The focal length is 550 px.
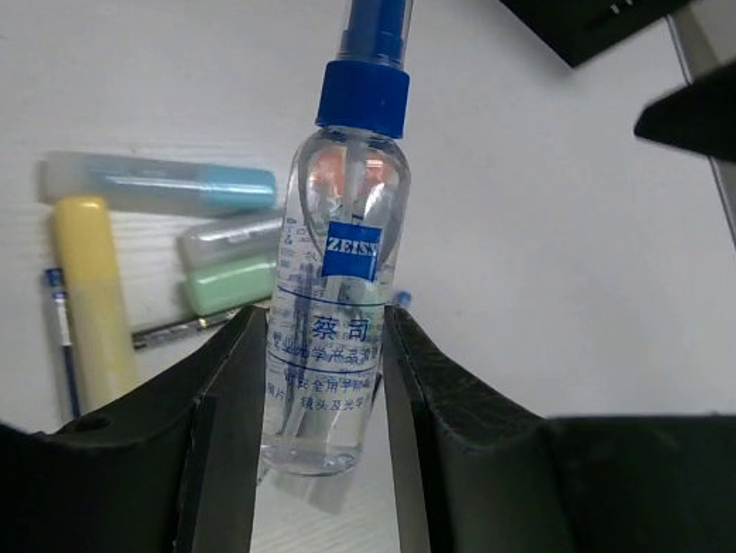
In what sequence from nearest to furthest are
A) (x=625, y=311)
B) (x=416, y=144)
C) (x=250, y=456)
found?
(x=250, y=456), (x=416, y=144), (x=625, y=311)

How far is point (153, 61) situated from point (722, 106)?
0.274m

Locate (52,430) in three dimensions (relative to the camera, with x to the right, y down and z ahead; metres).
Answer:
(-0.142, 0.069, 0.243)

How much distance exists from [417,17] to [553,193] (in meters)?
0.185

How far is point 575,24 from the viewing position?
488 mm

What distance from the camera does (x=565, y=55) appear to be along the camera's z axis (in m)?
0.520

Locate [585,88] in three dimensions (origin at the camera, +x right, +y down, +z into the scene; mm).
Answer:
(211, -183, 537)

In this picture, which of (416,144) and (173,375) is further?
(416,144)

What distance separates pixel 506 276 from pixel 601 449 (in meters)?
0.402

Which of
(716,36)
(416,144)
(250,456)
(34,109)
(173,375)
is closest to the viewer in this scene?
(173,375)

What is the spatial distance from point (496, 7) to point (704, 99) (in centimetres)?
34.0

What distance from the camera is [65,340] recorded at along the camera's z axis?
0.252 m

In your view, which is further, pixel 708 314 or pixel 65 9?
pixel 708 314

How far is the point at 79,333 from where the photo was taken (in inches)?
9.78

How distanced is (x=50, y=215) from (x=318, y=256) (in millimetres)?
189

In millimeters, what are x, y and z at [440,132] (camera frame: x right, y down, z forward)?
(54, -109, 416)

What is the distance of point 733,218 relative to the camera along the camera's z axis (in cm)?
66.9

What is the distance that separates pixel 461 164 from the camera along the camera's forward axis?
42.2 cm

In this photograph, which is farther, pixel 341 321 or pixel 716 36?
pixel 716 36

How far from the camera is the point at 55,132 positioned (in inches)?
10.49

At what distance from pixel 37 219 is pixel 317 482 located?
0.199 metres

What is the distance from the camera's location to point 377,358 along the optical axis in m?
0.149

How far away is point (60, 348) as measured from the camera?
0.251 meters
